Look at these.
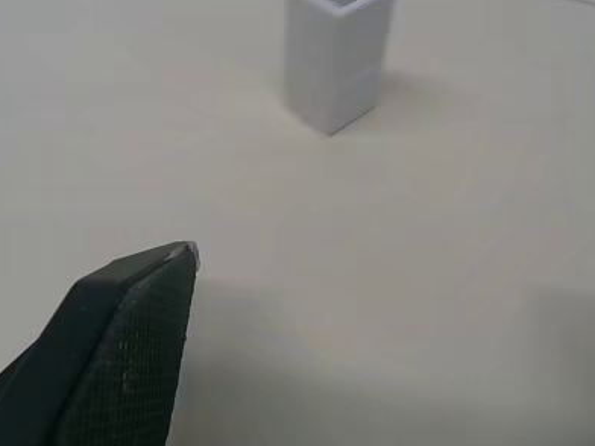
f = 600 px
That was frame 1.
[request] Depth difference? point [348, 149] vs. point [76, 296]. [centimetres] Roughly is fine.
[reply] 9 centimeters
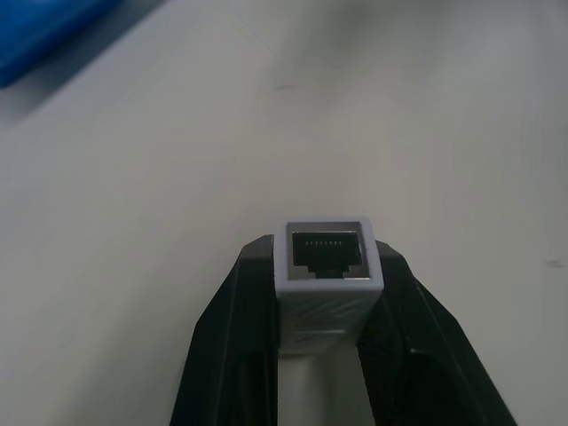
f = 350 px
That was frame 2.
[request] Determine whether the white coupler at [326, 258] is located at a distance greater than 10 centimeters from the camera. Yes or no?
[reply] no
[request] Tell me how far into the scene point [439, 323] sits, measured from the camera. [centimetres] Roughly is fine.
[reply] 6 centimeters
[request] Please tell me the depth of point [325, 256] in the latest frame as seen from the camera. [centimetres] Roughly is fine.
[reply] 7 centimeters
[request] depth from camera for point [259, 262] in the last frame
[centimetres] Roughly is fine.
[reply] 7 centimeters
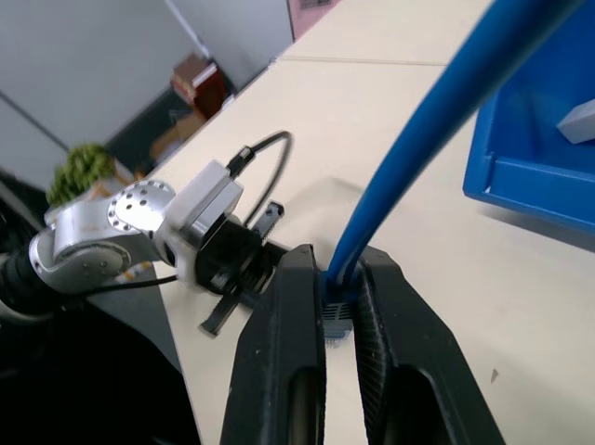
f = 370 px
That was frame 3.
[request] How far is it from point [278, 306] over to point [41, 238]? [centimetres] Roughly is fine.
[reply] 29 centimeters
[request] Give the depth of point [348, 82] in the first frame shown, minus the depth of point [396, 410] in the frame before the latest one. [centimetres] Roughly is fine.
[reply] 9 centimeters
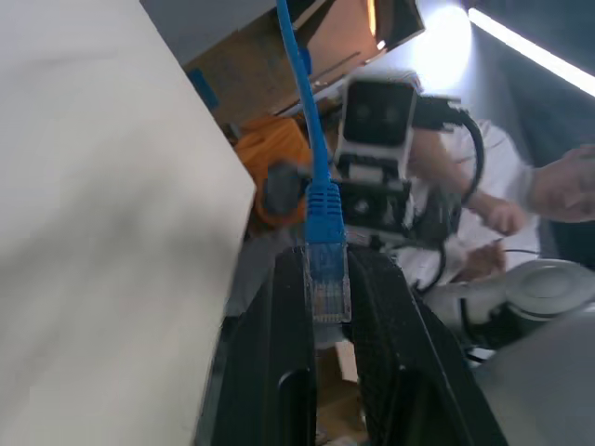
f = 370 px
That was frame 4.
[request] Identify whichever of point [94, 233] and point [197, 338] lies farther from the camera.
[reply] point [197, 338]
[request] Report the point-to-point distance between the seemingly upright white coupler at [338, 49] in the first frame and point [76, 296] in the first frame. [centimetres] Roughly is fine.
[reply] 9 centimeters
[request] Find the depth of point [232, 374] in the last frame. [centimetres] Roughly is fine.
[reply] 6 centimeters
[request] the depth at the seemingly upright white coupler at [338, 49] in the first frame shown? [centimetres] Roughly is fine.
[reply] 14 centimeters
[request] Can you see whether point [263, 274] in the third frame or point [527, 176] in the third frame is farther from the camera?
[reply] point [263, 274] in the third frame
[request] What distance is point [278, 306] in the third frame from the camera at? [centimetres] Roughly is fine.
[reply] 7 centimeters
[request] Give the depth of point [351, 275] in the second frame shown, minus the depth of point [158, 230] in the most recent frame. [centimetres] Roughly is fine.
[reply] -25 centimeters
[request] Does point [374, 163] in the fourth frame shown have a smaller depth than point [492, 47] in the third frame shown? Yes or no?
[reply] no
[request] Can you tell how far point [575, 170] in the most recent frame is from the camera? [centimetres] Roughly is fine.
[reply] 85 centimeters
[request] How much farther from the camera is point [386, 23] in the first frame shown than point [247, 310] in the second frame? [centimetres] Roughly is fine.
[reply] 8 centimeters
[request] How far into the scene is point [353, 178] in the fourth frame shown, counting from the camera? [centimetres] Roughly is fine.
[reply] 22 centimeters
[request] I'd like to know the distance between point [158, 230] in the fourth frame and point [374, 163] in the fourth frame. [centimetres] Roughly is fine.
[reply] 19 centimeters
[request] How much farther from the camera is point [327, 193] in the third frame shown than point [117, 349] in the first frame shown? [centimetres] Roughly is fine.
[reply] 28 centimeters
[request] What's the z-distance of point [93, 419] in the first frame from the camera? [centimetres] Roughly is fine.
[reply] 7 centimeters
